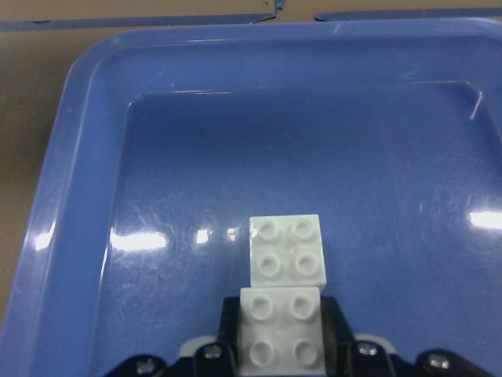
Would the free block at x=286, y=248 go between two walls 7 centimetres apart? -> Yes
What's the spatial distance between the free block at x=286, y=248 and the held block at x=281, y=331? Tell me briefly. -> Roughly 3.5 centimetres.
For this image, determine the depth of the free block at x=286, y=248. Tell me briefly. -> Maybe 16.0 centimetres.
